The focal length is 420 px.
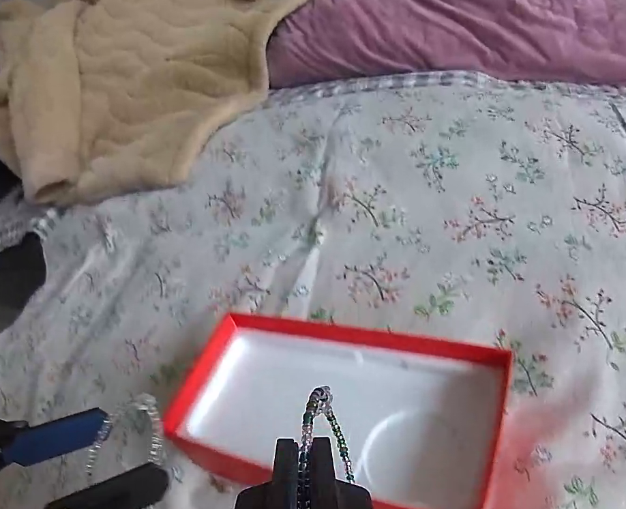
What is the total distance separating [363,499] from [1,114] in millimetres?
1092

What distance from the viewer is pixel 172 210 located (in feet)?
1.645

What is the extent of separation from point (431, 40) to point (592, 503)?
22.91 inches

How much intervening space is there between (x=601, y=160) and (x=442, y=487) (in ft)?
1.078

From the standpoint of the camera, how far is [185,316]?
358mm

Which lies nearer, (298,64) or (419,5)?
(419,5)

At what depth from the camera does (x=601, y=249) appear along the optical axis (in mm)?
277

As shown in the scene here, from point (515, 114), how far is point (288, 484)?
42.9 cm

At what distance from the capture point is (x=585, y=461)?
175 millimetres

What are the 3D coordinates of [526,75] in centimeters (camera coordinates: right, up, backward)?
(28.9, 26.4, -49.3)

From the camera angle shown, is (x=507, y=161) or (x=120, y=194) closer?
(x=507, y=161)

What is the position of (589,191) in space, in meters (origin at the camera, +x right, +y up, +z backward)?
(0.242, 0.069, -0.312)

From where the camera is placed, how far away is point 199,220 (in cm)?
48.2

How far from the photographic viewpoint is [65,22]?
2.367ft

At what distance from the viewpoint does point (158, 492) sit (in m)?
0.135

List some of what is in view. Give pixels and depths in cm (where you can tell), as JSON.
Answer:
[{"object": "box", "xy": [419, 507]}, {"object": "floral bedspread", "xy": [624, 265], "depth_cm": 25.7}, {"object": "beige blanket", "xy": [126, 74], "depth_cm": 69.5}]

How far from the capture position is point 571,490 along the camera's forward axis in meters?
0.165

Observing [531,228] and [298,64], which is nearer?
[531,228]
